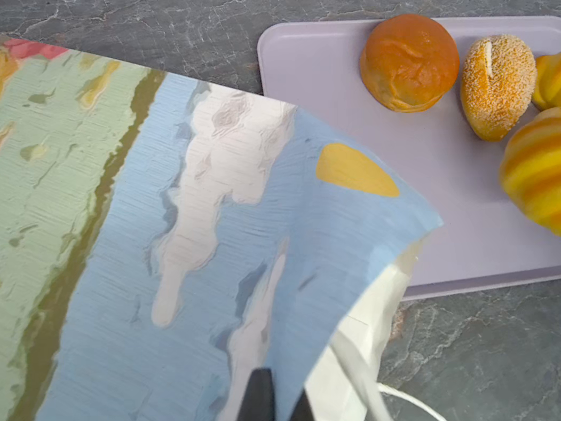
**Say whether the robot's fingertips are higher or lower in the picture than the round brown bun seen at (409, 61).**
The robot's fingertips are lower in the picture.

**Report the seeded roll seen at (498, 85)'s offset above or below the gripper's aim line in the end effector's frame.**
Should be 0.6 inches up.

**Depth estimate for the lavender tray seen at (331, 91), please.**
The camera is 14.2 inches from the lavender tray seen at (331, 91).

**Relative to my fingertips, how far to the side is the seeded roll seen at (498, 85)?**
Best guess: 8.5 inches to the right.

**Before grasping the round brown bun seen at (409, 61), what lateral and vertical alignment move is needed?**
Move 5.3 inches to the right and 1.4 inches up.

